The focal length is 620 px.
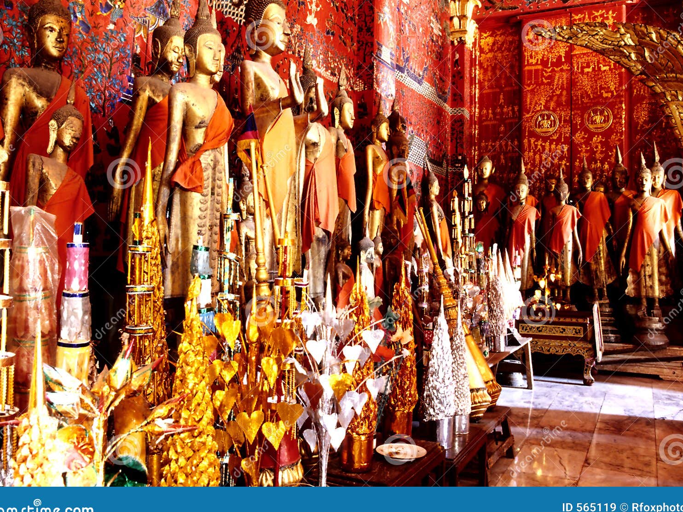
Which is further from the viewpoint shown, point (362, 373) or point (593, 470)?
point (593, 470)

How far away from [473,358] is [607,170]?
5.55m

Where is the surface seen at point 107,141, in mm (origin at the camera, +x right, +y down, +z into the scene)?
(-1105, -540, 2900)

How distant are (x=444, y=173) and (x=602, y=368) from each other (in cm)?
279

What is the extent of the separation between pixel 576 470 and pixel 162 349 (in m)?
2.52

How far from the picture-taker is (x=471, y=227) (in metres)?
6.11

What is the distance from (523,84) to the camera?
7866mm

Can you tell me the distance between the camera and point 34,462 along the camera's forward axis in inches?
30.3

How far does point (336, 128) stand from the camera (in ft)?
13.8

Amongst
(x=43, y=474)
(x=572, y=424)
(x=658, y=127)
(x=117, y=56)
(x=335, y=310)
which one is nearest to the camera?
(x=43, y=474)

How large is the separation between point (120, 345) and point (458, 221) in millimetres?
3770

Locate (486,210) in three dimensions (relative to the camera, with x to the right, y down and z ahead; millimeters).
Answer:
(1745, -548, 7481)

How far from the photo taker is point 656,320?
21.2 ft

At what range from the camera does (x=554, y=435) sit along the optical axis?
3794 mm

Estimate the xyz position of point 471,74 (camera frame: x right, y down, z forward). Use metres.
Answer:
(1.69, -2.36, 8.10)

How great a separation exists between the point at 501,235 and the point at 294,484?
20.6 ft

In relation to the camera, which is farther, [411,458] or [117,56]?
[117,56]

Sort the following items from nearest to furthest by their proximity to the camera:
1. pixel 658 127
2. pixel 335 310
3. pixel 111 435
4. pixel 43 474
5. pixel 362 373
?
pixel 43 474 → pixel 111 435 → pixel 362 373 → pixel 335 310 → pixel 658 127

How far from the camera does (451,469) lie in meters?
1.94

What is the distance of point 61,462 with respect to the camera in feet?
2.60

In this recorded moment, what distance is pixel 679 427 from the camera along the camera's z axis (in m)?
4.01

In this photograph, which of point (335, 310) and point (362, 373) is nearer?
point (362, 373)

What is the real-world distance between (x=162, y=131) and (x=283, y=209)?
103 cm
